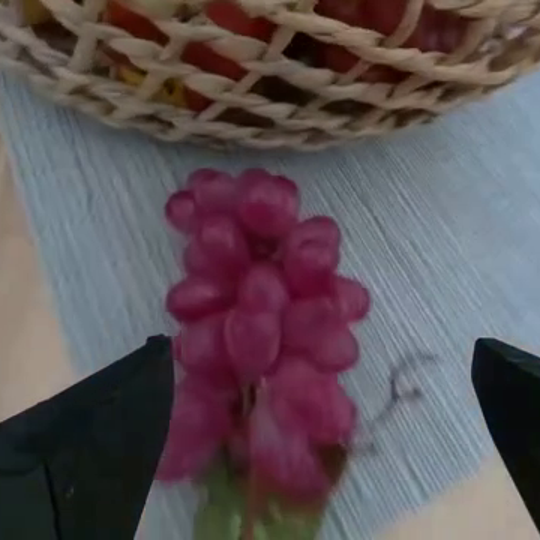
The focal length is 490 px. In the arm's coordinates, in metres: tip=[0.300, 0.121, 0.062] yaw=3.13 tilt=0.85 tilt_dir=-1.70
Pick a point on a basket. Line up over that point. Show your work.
Basket: at (308, 84)
Spot straight below the gripper: (307, 393)
Error right in the picture ≈ -0.003 m
Error up in the picture ≈ 0.095 m
Picture right, in the arm's axes = (cos(yaw), sin(yaw)) = (cos(3.13), sin(3.13)) = (-1.000, 0.012)
Picture up, in the arm's axes = (-sin(yaw), cos(yaw)) = (-0.012, -1.000)
Move = error right × picture right + error up × picture up = -0.003 × (-1.000, 0.012) + 0.095 × (-0.012, -1.000) = (0.002, -0.095) m
New position = tip + move = (0.300, 0.121) + (0.002, -0.095) = (0.302, 0.026) m
Distance to move = √(0.002² + (-0.095)²) = 0.095 m
Already lined up (within 0.02 m)? 0.095 ≥ 0.02, so no
